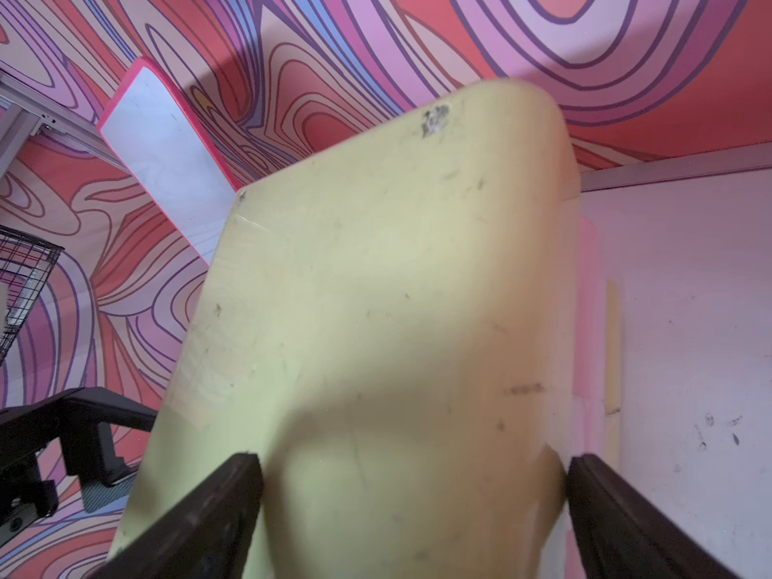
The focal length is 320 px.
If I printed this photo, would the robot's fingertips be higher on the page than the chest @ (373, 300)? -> No.
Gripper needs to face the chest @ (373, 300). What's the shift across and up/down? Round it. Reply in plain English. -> Centering the claw on the chest @ (373, 300) means moving it 2 cm to the left and 4 cm up.
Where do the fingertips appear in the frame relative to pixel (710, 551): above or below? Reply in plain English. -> In the frame, the fingertips are above pixel (710, 551).
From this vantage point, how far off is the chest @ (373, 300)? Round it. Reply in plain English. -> The depth of the chest @ (373, 300) is 10 cm.
